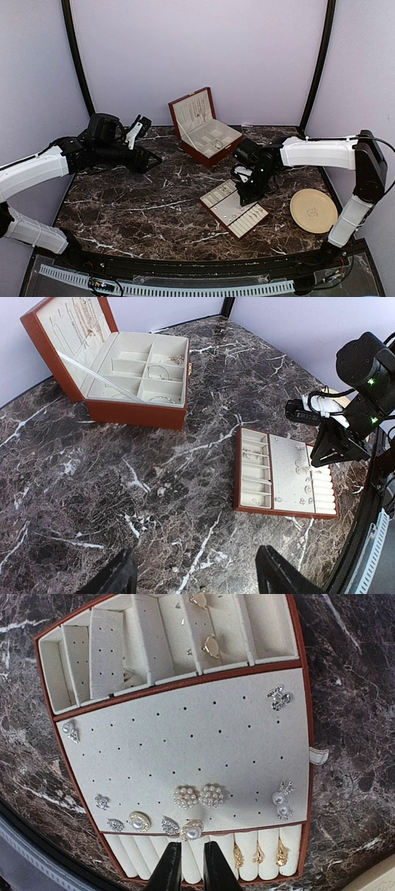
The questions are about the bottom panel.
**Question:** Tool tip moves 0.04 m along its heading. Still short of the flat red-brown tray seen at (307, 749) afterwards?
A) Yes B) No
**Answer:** B

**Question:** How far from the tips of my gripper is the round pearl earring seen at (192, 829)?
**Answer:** 0.017 m

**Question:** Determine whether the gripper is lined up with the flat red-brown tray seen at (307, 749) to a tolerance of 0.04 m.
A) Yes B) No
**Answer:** B

